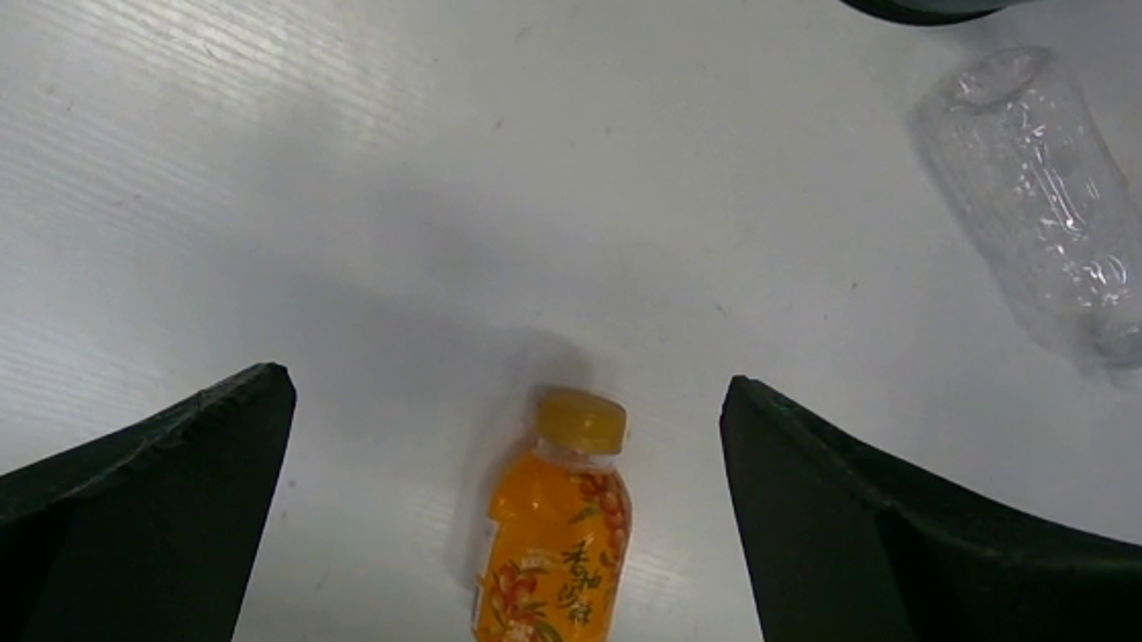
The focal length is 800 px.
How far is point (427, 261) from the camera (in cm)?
34.7
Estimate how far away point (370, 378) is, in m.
0.352
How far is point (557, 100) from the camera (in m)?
0.348
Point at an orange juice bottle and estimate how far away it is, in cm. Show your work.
Pixel: (561, 506)
Edge pixels: (490, 518), (624, 545)
Size in the image = √((624 − 490)² + (545 − 518)²) = 137 px
Actual size ≈ 5.9 cm
Distance from the camera = focal length × actual size / size in the image = 800 × 5.9 / 137 = 34.5 cm
